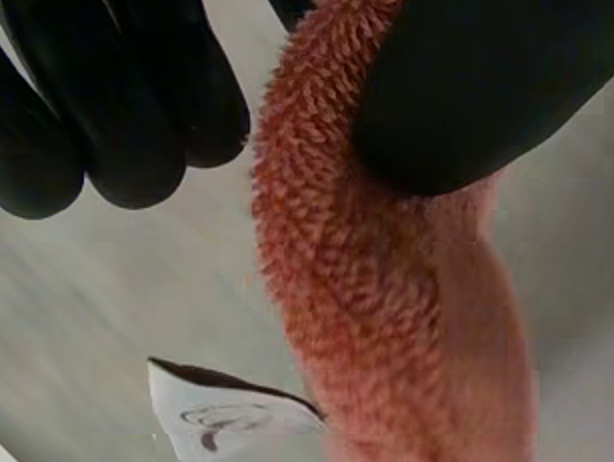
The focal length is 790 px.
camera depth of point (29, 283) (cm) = 55.8
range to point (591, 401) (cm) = 54.5
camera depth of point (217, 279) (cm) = 56.9
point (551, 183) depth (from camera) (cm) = 58.4
